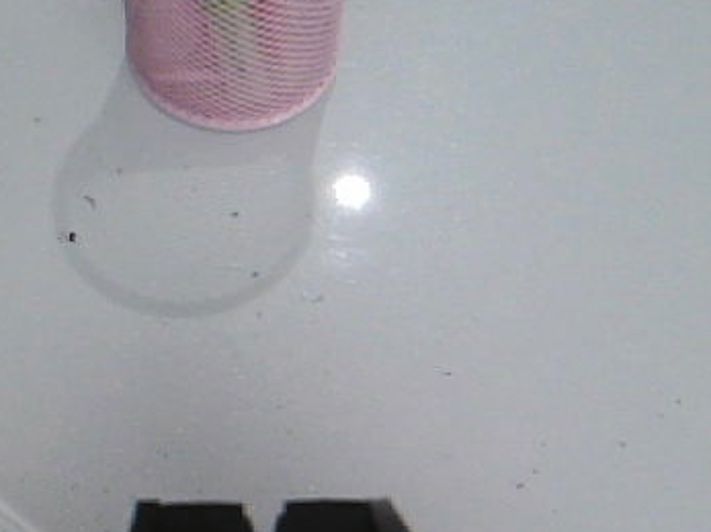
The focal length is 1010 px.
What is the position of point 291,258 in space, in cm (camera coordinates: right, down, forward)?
(-2.2, -0.3, 34.8)

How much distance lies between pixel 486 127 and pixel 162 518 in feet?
0.976

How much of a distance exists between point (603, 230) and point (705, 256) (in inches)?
1.39

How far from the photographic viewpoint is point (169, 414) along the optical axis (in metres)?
0.316

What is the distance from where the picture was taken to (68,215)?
346 mm

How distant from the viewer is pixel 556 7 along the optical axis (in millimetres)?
417

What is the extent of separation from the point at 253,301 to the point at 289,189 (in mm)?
47

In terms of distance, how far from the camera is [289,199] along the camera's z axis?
360mm

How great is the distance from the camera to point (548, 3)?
418 millimetres

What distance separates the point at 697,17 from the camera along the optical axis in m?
0.423

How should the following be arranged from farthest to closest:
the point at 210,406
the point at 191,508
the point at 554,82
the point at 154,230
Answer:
the point at 554,82 > the point at 154,230 > the point at 210,406 > the point at 191,508

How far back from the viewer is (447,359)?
33.7 centimetres

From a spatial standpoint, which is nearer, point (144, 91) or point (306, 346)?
point (306, 346)

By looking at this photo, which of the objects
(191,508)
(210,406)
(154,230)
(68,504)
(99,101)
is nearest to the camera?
(191,508)

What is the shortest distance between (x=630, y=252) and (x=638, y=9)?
0.371 ft

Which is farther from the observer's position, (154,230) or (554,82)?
(554,82)

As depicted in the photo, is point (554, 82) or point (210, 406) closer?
point (210, 406)

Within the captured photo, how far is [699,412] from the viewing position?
0.339 m

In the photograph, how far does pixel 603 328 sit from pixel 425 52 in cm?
12.8

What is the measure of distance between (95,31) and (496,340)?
192mm

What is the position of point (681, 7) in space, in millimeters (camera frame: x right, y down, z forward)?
(128, -102, 424)

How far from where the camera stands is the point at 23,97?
36.7cm

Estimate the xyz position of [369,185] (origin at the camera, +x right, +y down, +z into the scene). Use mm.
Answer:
(5, -29, 367)
